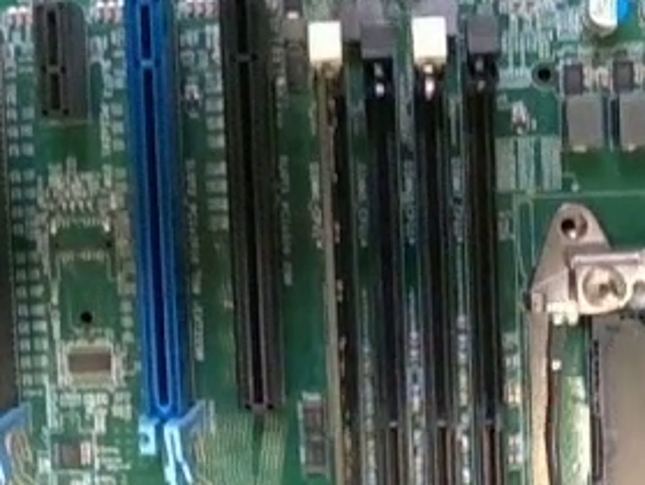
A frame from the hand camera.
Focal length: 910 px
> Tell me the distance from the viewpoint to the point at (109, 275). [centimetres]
Approx. 20.5 centimetres
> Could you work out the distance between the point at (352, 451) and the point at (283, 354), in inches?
Approx. 1.0 inches
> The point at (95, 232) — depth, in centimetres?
Approx. 20.4 centimetres
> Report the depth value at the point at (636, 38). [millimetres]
Approx. 191 millimetres
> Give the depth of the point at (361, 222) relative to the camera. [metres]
Approx. 0.197 metres
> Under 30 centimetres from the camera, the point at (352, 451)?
Yes
